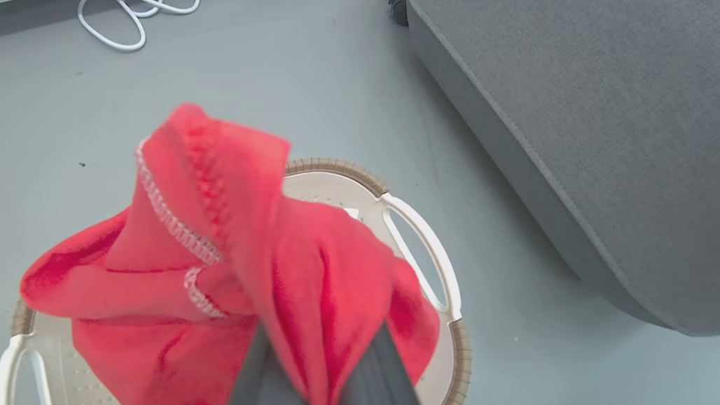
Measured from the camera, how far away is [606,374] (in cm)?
44.0

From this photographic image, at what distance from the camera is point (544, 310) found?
0.459 metres

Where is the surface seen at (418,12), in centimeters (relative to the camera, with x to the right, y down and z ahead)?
(8.1, -26.4, 48.1)

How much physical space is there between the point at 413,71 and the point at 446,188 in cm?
22.8

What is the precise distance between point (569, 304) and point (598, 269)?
114mm

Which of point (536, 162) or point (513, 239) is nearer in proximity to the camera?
point (536, 162)

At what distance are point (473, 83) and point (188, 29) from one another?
45.4 centimetres

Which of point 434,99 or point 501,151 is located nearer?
point 501,151

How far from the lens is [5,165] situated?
378 mm

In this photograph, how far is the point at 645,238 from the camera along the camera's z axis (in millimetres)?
320

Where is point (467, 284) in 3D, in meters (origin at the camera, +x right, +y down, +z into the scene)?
(0.138, 0.105, 0.450)

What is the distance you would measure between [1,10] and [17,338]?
599 mm

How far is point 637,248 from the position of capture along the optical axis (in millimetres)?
328

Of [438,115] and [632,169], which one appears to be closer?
[632,169]

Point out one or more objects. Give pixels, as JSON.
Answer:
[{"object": "red garment", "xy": [183, 303]}]

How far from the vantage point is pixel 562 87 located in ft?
1.128

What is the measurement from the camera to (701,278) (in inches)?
11.47

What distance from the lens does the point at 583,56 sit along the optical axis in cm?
31.8
